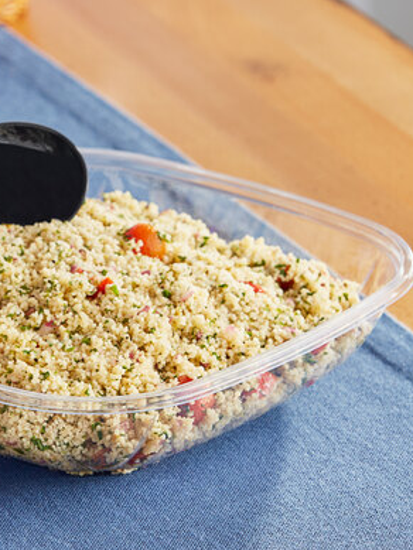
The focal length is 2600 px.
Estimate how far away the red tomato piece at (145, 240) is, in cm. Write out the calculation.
Endpoints: (131, 227), (162, 258)
True size ≈ 2.3 cm
Apparent size = √((162 − 131)² + (258 − 227)²) = 44 px
Distance from the camera = focal length × true size / apparent size = 2600 × 2.3 / 44 = 135.9 cm
